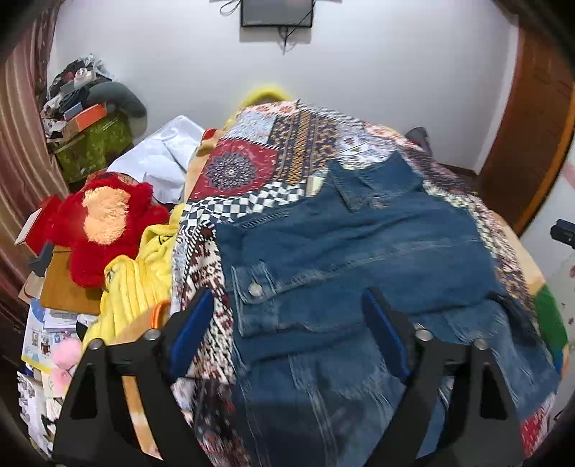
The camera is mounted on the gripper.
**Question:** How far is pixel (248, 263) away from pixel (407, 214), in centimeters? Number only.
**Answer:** 25.2

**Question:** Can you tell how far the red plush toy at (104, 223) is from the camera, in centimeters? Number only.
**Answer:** 32.6

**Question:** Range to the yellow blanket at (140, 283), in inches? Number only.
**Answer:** 10.0

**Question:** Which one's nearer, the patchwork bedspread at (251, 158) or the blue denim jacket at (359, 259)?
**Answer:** blue denim jacket

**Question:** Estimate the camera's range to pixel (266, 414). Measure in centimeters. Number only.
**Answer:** 18.0

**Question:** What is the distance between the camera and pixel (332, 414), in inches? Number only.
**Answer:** 6.9

